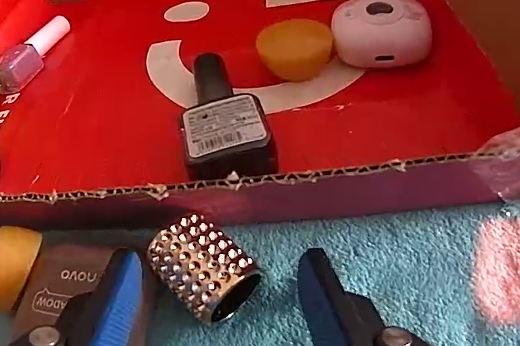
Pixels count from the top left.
Would a student be correct in claiming the camera is closer to the yellow cap at column 293, row 49 than to the studded silver cylinder at column 203, row 274? -> no
Which is nearer the right edge of the frame, the yellow cap at column 293, row 49 or the studded silver cylinder at column 203, row 274? -> the yellow cap
If you cropped inward from the right edge of this photo, which would be cut off first, the studded silver cylinder at column 203, row 274 or the yellow cap at column 293, row 49? -> the yellow cap
